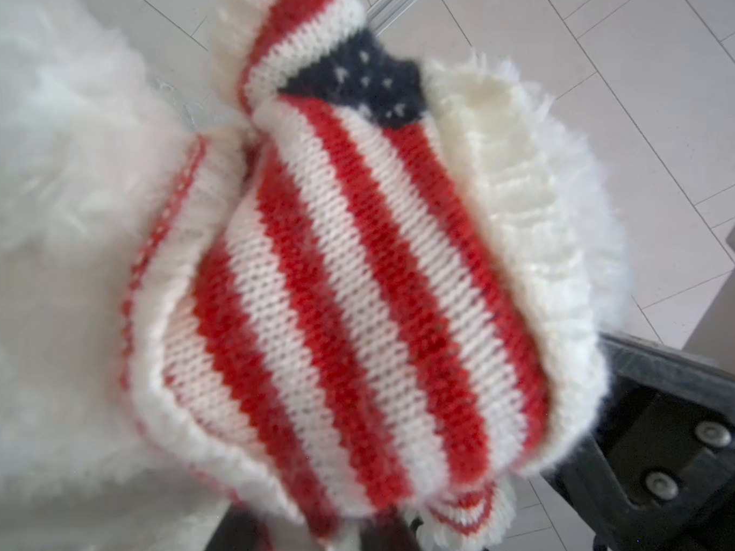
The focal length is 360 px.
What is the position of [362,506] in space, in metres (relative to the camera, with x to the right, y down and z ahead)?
(-0.001, 0.041, 0.069)

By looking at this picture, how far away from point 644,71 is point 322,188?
742 millimetres

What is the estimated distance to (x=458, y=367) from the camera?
66mm

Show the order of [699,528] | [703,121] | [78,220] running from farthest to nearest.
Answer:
[703,121], [699,528], [78,220]

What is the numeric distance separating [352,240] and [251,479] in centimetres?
4.5

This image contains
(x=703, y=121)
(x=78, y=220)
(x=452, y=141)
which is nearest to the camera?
(x=78, y=220)

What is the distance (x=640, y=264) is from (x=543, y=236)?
66.9cm

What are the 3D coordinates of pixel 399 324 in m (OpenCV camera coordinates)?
(0.005, 0.008, 0.066)

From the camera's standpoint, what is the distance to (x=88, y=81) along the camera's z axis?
5.7 cm

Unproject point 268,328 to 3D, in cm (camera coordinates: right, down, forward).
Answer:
(-1.8, 0.9, 6.3)

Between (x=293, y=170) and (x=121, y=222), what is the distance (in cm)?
3.2

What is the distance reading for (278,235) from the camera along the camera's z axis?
0.065m

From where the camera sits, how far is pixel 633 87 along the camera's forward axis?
626 mm

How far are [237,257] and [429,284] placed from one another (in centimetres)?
3.5

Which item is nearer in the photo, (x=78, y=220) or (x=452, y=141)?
(x=78, y=220)

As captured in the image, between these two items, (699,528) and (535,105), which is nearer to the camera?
(535,105)

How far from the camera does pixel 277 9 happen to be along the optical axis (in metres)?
0.072

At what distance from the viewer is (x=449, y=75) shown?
0.082 meters

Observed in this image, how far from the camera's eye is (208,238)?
0.064 metres

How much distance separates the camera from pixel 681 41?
60.9 cm

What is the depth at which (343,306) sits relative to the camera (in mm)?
66

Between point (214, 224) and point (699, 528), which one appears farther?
point (699, 528)

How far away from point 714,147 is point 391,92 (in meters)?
0.717
